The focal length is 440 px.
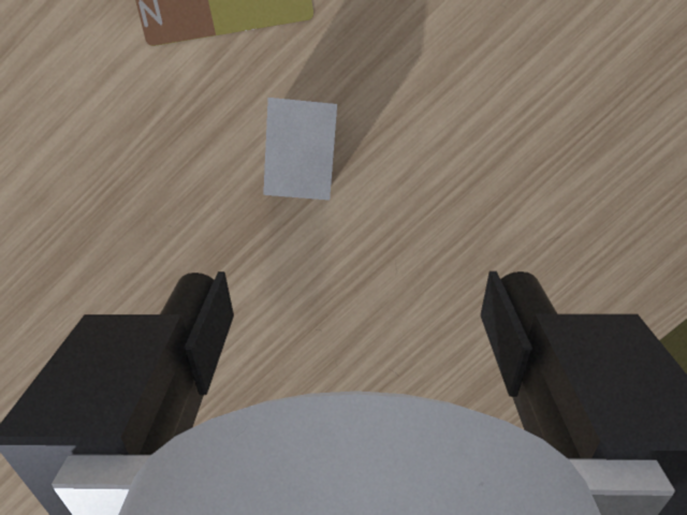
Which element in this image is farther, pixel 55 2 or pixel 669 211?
pixel 669 211

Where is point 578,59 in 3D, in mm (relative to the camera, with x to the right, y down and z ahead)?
(128, -108, 238)

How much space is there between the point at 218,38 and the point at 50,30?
8.2cm

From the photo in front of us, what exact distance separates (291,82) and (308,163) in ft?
0.21

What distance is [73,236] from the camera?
23.9cm

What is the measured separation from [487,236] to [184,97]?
0.604ft

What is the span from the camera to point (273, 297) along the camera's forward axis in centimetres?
25.4

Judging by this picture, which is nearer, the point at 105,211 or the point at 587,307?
the point at 105,211

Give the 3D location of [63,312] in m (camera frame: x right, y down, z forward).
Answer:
(-0.158, 0.031, 0.247)

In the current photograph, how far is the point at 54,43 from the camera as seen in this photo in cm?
21.8

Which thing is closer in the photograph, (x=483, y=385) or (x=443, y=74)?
(x=443, y=74)

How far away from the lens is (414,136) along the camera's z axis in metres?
0.24

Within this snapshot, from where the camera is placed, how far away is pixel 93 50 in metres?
0.22

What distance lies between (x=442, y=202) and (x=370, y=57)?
0.286 ft

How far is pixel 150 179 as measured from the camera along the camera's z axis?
0.772 feet

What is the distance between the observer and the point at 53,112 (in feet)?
0.74

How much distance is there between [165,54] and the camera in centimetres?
22.3
